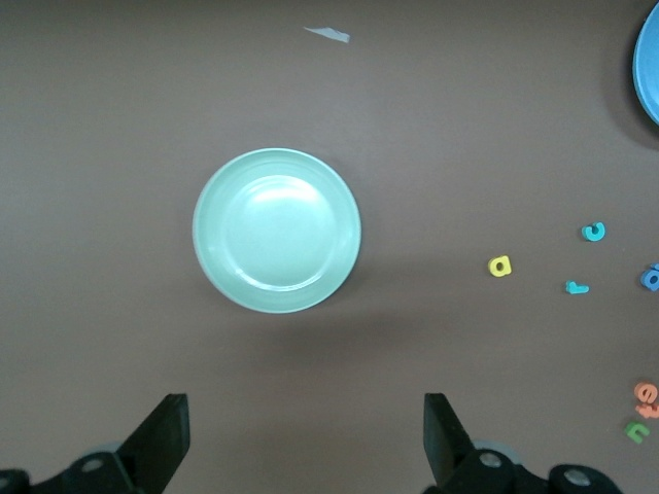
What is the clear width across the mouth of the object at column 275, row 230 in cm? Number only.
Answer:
18.7
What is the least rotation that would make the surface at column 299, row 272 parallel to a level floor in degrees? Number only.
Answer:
2
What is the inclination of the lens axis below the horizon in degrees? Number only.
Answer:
84
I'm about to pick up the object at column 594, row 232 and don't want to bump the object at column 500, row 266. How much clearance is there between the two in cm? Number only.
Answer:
9.7
